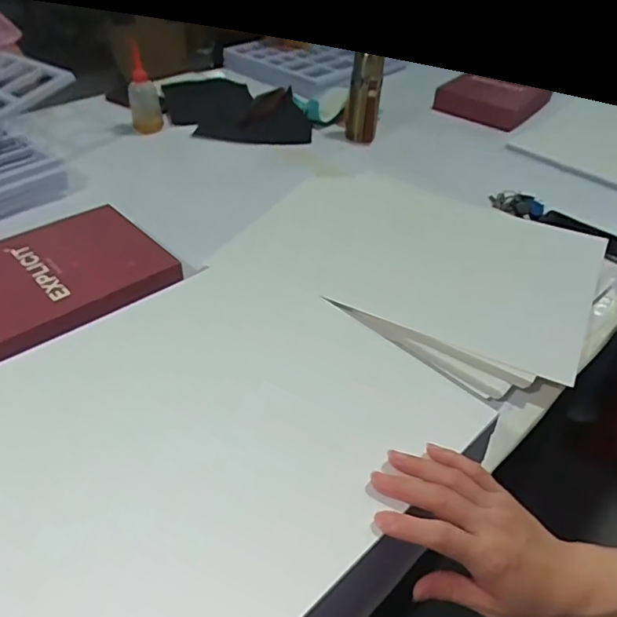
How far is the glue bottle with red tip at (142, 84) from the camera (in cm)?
106.1
